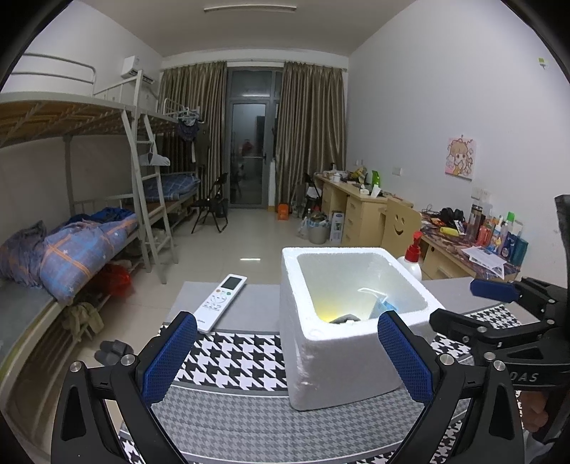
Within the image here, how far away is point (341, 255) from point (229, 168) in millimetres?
3739

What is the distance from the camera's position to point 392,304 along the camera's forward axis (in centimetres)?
28.9

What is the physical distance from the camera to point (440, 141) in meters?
1.321

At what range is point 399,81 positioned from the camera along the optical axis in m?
1.664

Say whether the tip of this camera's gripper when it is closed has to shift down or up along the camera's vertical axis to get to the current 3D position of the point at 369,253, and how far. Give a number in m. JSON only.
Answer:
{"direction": "up", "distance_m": 0.027}

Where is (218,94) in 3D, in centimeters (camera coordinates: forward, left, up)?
(289.1, 113.9, 257.3)

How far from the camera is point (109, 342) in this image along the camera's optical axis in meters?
0.947

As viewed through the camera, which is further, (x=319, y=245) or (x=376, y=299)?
(x=319, y=245)

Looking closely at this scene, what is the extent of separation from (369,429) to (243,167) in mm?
3939

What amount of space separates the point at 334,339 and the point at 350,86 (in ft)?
13.552

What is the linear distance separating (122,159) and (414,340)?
11.189 feet

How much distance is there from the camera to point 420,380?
0.061 m

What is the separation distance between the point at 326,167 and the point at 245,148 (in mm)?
1452

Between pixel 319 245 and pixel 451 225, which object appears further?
pixel 319 245

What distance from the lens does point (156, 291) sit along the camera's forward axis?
1.568 m

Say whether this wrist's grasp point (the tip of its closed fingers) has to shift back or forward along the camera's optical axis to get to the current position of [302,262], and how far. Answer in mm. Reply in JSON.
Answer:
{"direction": "forward", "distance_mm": 186}

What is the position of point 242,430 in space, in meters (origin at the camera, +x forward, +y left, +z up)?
(0.204, 0.056, -0.230)

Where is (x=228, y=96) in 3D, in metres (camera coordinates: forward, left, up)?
(3.058, 1.003, 2.641)

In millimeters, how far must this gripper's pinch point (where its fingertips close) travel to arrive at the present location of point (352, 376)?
150

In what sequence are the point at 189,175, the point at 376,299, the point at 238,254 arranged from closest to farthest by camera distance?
the point at 376,299 → the point at 238,254 → the point at 189,175

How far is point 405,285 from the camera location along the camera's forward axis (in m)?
0.265

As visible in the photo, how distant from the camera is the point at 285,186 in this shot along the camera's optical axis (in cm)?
364.6

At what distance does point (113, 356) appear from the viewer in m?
0.859

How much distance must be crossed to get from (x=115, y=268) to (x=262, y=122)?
322.8 centimetres

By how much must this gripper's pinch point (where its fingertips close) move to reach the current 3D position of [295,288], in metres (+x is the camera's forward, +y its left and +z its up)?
(0.104, -0.009, -0.009)

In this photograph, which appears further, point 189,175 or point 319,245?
point 189,175

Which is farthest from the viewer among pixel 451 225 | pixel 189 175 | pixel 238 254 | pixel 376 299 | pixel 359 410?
pixel 189 175
